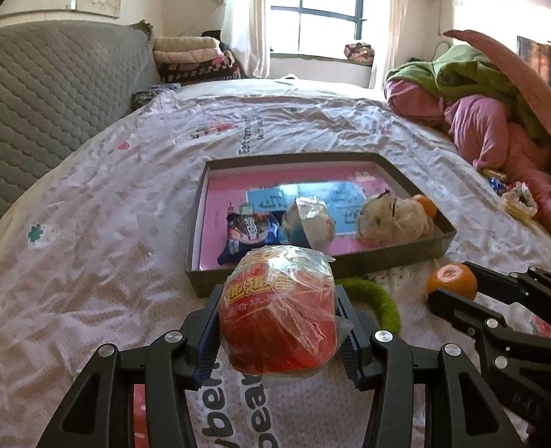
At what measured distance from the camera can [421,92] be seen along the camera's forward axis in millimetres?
728

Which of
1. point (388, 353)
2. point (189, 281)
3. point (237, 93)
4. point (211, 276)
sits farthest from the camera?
point (237, 93)

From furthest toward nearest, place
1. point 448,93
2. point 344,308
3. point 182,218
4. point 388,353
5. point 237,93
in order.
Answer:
point 237,93, point 448,93, point 182,218, point 344,308, point 388,353

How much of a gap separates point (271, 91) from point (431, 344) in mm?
1188

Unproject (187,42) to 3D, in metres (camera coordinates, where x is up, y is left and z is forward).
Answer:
(1.337, 0.659, 1.308)

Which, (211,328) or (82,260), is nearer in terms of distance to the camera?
(211,328)

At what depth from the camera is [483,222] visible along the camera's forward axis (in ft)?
0.98

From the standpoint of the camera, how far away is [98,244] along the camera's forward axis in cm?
24.6

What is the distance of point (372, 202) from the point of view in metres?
0.26

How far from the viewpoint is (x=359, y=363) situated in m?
0.07

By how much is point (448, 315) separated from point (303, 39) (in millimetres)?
3656

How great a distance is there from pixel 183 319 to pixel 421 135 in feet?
2.39

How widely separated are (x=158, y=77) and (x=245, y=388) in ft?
6.32

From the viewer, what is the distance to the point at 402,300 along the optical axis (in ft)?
0.65

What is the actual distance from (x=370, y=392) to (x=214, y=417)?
113 millimetres

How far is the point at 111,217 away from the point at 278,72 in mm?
2724

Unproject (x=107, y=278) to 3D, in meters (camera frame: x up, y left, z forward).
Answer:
(-0.059, 0.187, 0.214)

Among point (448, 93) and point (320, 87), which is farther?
point (320, 87)

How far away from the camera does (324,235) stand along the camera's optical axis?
0.22m

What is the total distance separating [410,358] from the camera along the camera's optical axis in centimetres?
6.1

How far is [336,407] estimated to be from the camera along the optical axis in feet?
0.42

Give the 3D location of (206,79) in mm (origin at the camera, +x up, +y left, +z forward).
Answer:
(1103, 528, 1534)

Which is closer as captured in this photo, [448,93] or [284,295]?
[284,295]
